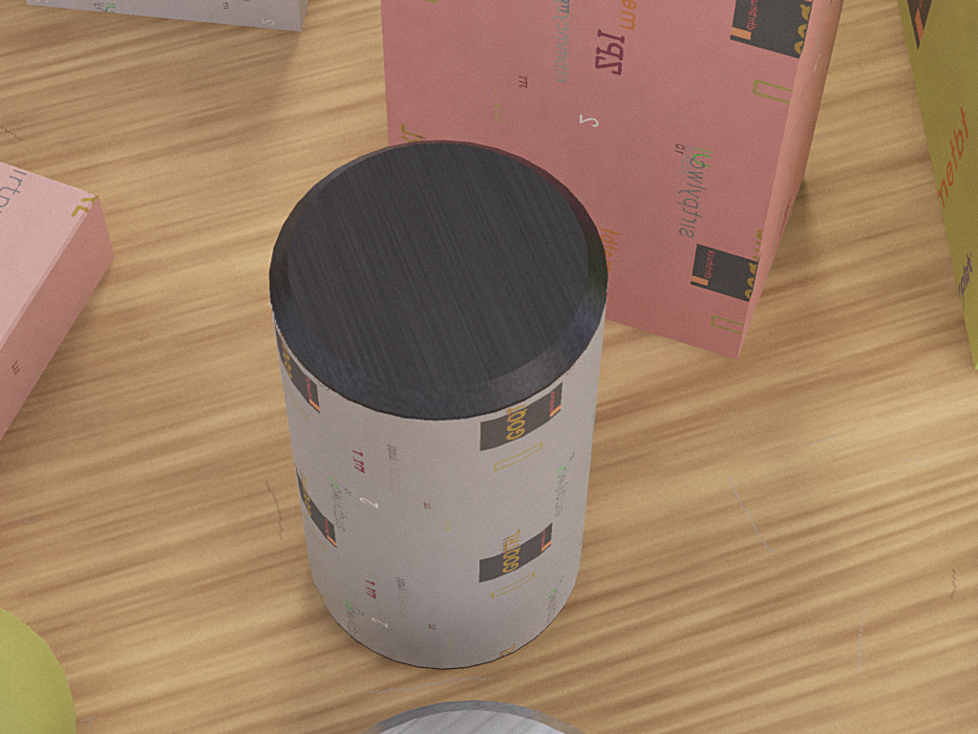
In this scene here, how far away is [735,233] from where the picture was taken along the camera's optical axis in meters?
0.477

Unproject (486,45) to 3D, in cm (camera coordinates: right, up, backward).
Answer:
(-0.1, 7.3, -45.4)

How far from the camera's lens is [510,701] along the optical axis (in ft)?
1.539

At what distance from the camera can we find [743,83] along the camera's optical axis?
17.06 inches

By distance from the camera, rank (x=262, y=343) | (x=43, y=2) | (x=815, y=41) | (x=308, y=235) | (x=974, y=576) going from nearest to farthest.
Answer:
(x=308, y=235)
(x=815, y=41)
(x=974, y=576)
(x=262, y=343)
(x=43, y=2)

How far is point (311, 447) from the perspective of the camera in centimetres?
40.7

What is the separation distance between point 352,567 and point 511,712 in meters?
0.047

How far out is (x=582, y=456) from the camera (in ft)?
1.385

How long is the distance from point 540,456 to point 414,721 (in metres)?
0.071

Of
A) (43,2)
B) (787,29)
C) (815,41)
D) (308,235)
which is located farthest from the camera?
(43,2)

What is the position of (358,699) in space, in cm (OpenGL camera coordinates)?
(-3.0, -7.8, -46.9)

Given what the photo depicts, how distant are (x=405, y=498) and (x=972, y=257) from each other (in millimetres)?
191

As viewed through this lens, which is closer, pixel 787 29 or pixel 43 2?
pixel 787 29

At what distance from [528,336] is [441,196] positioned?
3.7 centimetres

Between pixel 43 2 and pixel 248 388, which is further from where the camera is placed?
pixel 43 2

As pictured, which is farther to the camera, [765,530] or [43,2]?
[43,2]

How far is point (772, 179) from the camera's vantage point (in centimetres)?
45.6

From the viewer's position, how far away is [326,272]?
385 mm

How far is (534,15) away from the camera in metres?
0.440

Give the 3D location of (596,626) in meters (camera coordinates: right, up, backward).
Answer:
(0.026, -0.062, -0.479)

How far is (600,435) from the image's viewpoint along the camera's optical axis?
1.666ft

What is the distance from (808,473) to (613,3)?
13.9 cm
